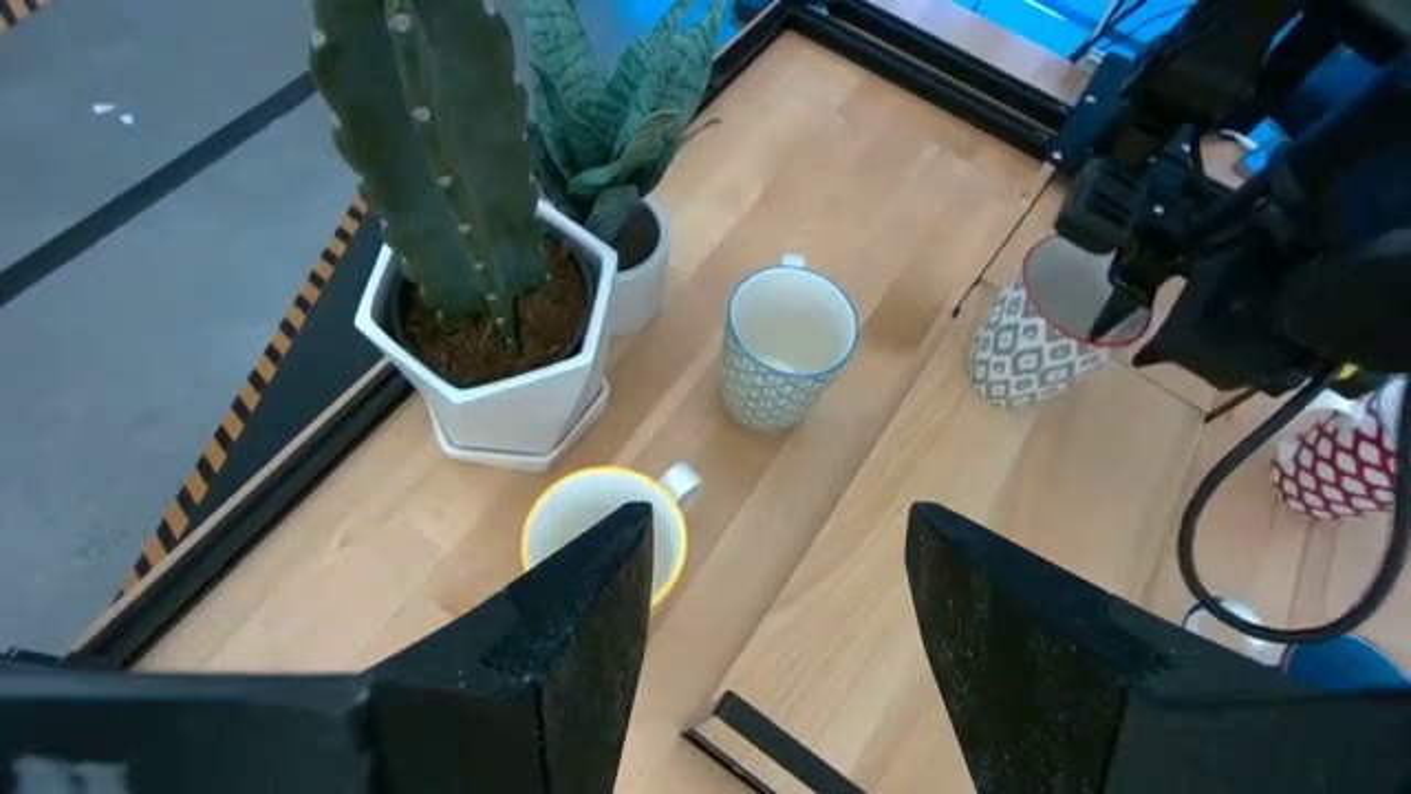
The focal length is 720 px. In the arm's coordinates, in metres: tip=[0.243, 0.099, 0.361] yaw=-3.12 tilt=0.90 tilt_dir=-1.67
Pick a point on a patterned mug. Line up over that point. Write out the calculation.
Patterned mug: pixel (1019, 349)
Going straight down, the gripper lands at: (639, 757)
Gap right in the image ≈ 0.226 m
Gap up in the image ≈ 0.227 m
Image right, in the arm's axes = (cos(yaw), sin(yaw)) = (cos(-3.12), sin(-3.12)) = (-1.000, -0.022)
Image up, in the arm's axes = (-sin(yaw), cos(yaw)) = (0.022, -1.000)
Move = gap right · image right + gap up · image up = 0.226 · (-1.000, -0.022) + 0.227 · (0.022, -1.000) = (-0.221, -0.232) m
Target = tip + move = (0.243, 0.099) + (-0.221, -0.232) = (0.022, -0.133) m
Length of the move = √((-0.221)² + (-0.232)²) = 0.320 m
Already lined up (within 0.02 m)? 0.320 ≥ 0.02, so no
